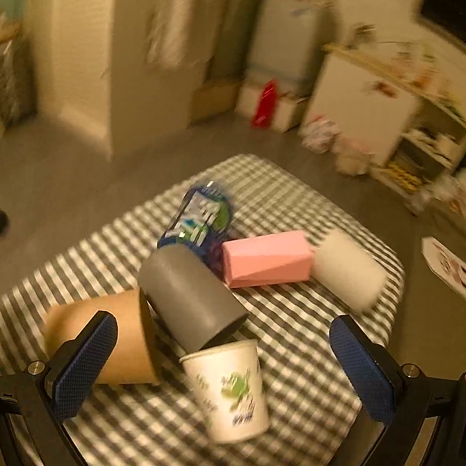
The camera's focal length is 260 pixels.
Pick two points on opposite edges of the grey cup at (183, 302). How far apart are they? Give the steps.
Actual size ≈ 6.4 cm
Endpoints: (162, 321), (214, 275)
Size in pixels = √((214 - 162)² + (321 - 275)²) = 69 px
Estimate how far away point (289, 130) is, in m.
1.879
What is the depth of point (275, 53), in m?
1.474
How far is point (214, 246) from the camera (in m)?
0.272
